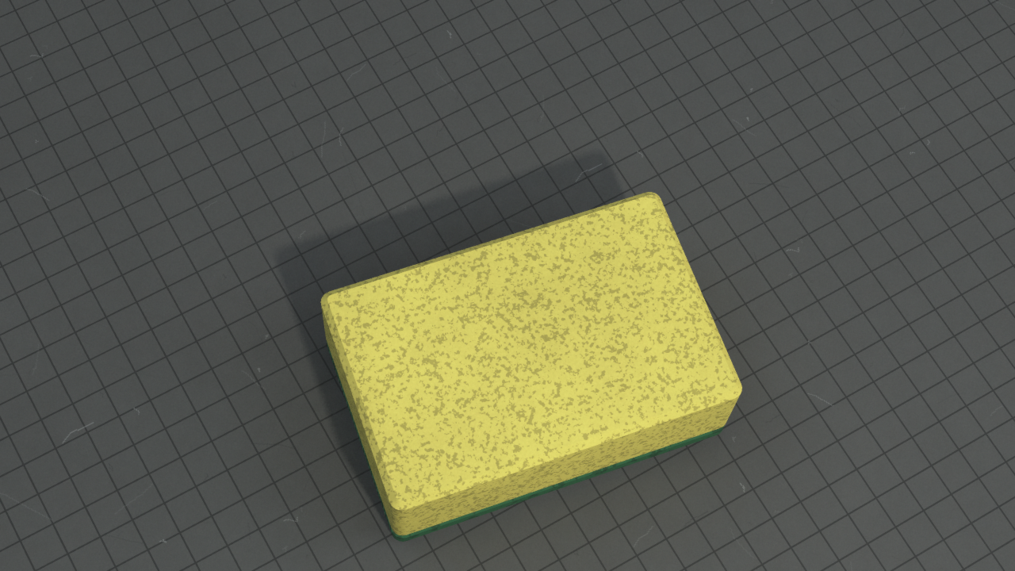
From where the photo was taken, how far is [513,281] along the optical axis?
518 mm

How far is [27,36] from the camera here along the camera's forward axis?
58.5 centimetres

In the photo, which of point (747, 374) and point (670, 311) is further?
point (747, 374)

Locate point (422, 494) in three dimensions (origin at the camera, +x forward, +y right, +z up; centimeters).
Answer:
(49.2, -2.4, -5.8)

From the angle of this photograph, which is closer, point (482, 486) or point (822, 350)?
point (482, 486)

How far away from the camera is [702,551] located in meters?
0.53

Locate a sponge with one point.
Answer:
(528, 364)

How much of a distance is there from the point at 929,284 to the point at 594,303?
12.0 centimetres

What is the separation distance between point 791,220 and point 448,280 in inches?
4.87

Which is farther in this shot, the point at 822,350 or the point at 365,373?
the point at 822,350

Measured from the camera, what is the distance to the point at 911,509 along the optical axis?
1.757 ft

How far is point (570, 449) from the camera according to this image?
0.50 m

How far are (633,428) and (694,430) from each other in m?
0.03

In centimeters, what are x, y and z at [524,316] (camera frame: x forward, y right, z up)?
(51.4, 0.5, -0.9)

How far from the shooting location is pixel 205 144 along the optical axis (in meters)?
0.57

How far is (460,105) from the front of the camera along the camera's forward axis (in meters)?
0.58

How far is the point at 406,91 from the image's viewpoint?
0.58 metres

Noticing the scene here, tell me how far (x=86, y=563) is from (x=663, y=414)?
0.17 metres
